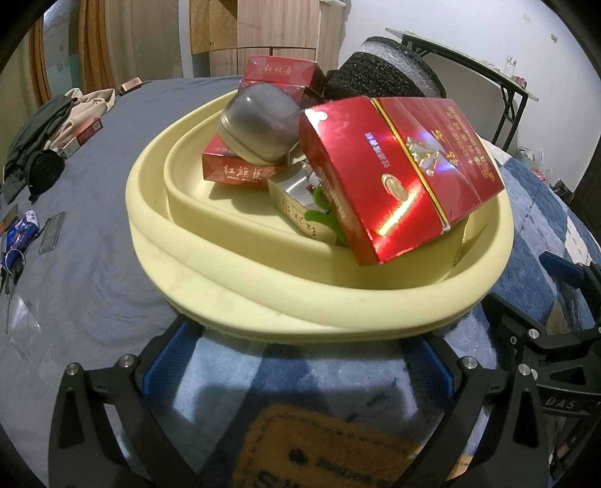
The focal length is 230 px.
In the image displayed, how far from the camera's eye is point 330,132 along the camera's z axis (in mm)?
65

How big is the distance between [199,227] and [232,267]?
0.046 meters

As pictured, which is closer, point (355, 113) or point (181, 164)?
point (355, 113)

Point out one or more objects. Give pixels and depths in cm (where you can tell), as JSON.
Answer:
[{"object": "grey rounded tin", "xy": [259, 124], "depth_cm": 10.2}, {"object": "red pack", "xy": [84, 134]}, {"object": "silver box", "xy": [297, 195], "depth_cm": 11.4}, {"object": "large red carton", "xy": [398, 169], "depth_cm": 6.4}, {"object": "pale yellow basin", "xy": [210, 289], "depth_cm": 7.2}]

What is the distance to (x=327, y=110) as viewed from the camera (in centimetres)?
6.6

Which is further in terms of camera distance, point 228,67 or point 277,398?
point 228,67

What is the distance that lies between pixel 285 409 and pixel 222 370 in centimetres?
3.2

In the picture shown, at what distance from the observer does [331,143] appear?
6.5 centimetres

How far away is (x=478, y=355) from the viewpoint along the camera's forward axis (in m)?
0.084

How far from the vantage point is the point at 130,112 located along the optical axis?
26.4cm

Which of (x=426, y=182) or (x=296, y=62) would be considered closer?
(x=426, y=182)

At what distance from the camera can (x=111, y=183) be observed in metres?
0.160

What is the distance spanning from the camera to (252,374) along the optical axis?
0.086 m

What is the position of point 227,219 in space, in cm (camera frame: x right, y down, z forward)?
(-3.1, -1.2, 9.5)

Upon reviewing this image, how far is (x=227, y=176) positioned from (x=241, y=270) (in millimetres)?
84

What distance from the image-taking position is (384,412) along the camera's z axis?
0.075 m

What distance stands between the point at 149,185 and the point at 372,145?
0.133 m

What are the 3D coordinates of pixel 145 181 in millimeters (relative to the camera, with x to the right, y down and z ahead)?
(-98, -42, 120)
